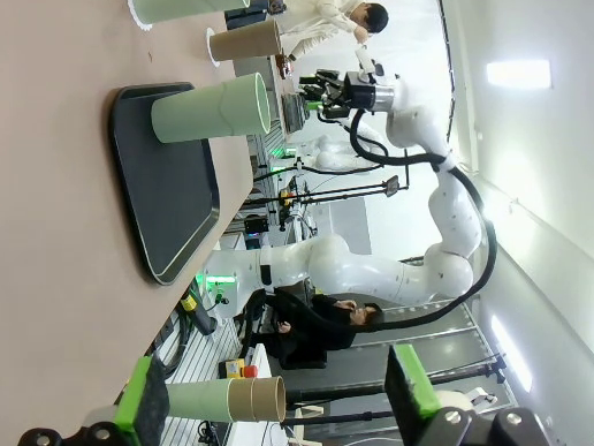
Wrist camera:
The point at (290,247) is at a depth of 3.6 feet.
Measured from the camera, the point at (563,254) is 8.6 feet away.
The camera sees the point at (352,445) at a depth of 9.7 feet.
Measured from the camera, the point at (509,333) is 11.9 feet away.
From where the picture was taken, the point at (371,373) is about 12.0 feet away.
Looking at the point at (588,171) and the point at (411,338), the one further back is the point at (411,338).
